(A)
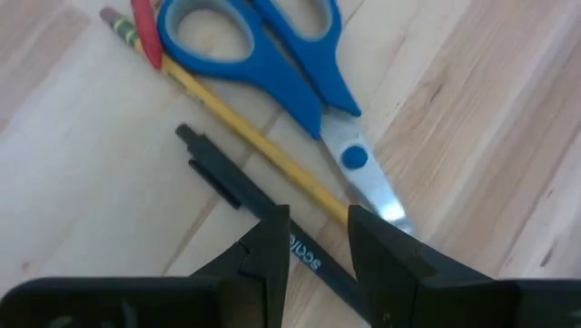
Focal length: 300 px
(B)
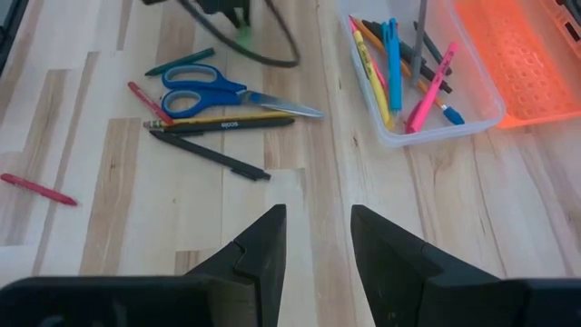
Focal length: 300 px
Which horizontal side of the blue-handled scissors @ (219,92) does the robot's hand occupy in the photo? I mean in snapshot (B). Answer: Right
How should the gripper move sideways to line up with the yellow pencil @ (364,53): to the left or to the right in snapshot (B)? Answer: Right
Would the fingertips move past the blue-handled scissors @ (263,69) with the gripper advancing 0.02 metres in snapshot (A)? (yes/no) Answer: No
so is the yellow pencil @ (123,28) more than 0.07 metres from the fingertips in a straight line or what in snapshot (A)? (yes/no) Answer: Yes
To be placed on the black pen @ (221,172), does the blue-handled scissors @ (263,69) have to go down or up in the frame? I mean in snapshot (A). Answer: Down
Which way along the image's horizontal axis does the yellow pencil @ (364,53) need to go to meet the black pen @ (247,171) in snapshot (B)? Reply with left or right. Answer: Left
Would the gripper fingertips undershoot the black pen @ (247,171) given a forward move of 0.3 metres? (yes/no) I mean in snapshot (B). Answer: No
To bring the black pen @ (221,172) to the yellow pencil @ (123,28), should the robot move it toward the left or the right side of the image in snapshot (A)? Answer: Left
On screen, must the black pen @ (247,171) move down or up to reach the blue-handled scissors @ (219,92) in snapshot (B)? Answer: Up
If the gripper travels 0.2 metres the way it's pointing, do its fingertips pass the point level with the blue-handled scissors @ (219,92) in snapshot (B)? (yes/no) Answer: No
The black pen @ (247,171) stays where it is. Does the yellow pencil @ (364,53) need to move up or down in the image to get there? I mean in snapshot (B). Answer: Down
